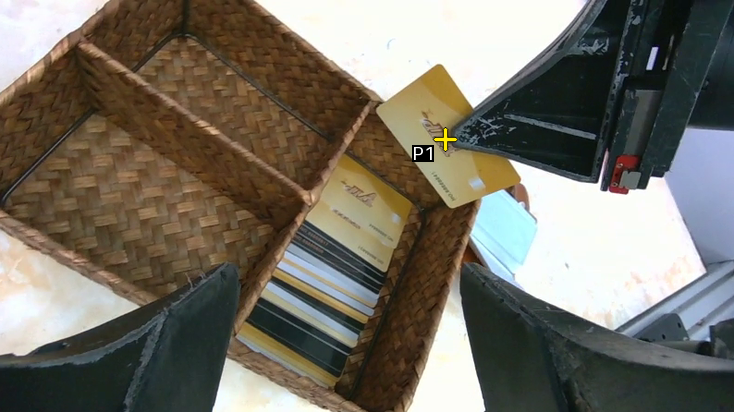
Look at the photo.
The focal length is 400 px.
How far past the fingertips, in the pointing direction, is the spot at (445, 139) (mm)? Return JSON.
{"estimate_mm": 110}
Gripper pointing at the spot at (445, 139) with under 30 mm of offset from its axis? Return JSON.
{"estimate": false}
